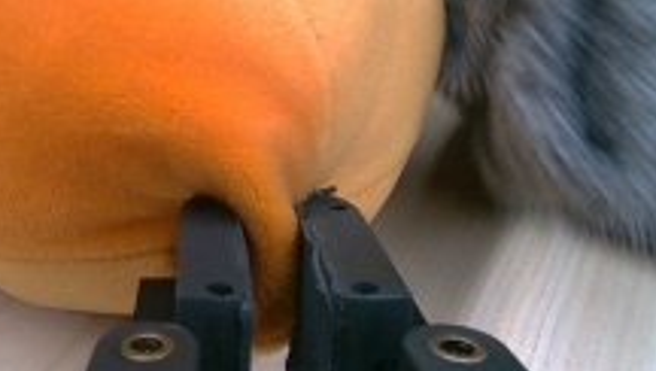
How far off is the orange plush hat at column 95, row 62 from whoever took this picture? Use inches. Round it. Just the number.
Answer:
4
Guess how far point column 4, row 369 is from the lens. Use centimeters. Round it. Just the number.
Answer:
13
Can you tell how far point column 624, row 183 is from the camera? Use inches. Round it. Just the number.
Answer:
7
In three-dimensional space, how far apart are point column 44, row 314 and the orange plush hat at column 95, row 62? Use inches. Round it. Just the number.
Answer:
3
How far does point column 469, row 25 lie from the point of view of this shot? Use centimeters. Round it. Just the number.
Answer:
18
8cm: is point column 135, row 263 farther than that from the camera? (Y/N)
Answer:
Y
